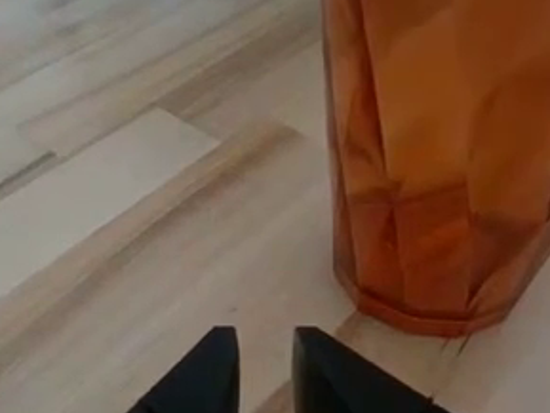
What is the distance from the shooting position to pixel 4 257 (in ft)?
0.70

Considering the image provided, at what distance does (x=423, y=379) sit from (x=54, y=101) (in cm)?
20.3

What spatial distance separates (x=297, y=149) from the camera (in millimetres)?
256

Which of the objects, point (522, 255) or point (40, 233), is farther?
point (40, 233)

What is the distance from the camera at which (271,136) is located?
10.35 inches

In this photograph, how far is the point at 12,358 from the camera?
18.3 cm

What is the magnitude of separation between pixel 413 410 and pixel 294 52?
0.26 meters

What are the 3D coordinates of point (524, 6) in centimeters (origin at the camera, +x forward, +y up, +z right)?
(11.1, 3.3, 4.2)

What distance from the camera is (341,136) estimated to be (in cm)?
15.8

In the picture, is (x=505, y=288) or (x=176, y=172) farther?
(x=176, y=172)

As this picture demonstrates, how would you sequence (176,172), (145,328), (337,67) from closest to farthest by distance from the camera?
(337,67), (145,328), (176,172)

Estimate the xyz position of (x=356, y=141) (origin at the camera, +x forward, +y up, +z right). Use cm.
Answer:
(15.2, 1.5, 1.9)

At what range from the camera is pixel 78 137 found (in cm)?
26.3

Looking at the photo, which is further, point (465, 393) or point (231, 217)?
point (231, 217)

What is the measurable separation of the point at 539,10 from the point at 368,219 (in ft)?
0.23

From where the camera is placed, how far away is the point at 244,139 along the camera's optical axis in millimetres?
262

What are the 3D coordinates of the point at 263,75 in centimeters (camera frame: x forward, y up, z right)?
(29.6, 6.1, -0.6)

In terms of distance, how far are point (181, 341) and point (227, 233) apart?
0.05m

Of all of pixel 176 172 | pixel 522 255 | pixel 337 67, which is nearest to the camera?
pixel 337 67

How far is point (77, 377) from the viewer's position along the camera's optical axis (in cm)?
17.9

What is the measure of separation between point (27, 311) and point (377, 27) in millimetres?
142

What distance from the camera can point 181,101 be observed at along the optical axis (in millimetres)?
282

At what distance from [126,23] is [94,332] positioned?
19.9cm
